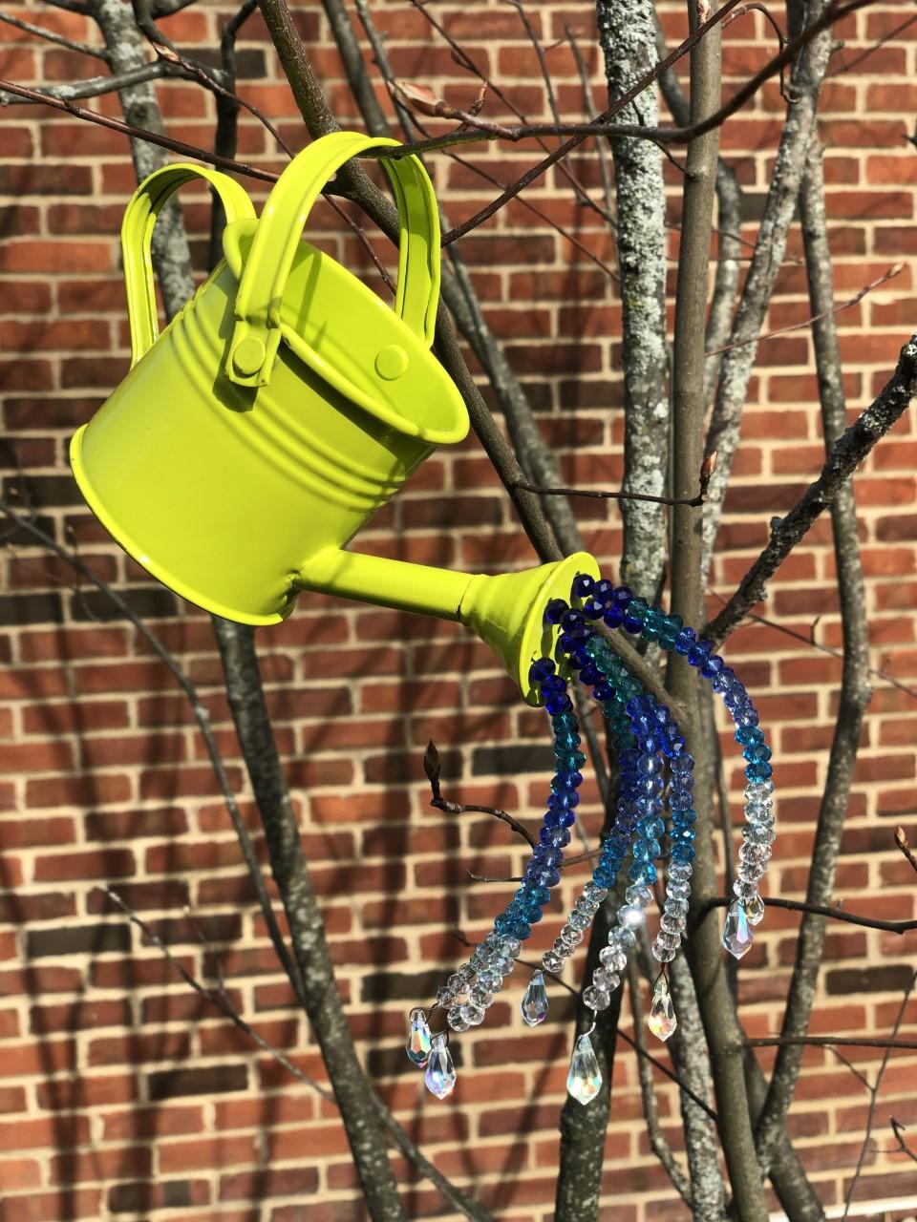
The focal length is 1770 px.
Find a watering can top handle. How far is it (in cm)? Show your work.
Pixel: (290, 232)
Edges: (226, 357), (422, 169)
Size in pixels = √((422 - 226)² + (357 - 169)²) = 272 px
Actual size ≈ 7.0 cm
Depth = focal length · actual size / size in pixels = 1770 · 7.0 / 272 = 45.6 cm
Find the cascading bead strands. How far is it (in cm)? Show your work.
Pixel: (624, 838)
Edges: (444, 1095), (679, 619)
Size in pixels = √((679 - 444)² + (1095 - 619)²) = 531 px
Actual size ≈ 15.0 cm
Depth = focal length · actual size / size in pixels = 1770 · 15.0 / 531 = 50.0 cm
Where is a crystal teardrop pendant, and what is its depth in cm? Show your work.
Pixel: (584, 1072)
Edges: (584, 1035), (584, 1105)
Size in pixels = 1105 - 1035 = 70 px
Actual size ≈ 2.0 cm
Depth = focal length · actual size / size in pixels = 1770 · 2.0 / 70 = 50.6 cm
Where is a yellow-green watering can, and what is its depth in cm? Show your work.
Pixel: (291, 415)
Edges: (183, 166), (531, 699)
Size in pixels = √((531 - 183)² + (699 - 166)²) = 637 px
Actual size ≈ 17.4 cm
Depth = focal length · actual size / size in pixels = 1770 · 17.4 / 637 = 48.3 cm
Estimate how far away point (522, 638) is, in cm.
47.7
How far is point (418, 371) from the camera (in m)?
0.491
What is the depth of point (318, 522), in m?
0.493
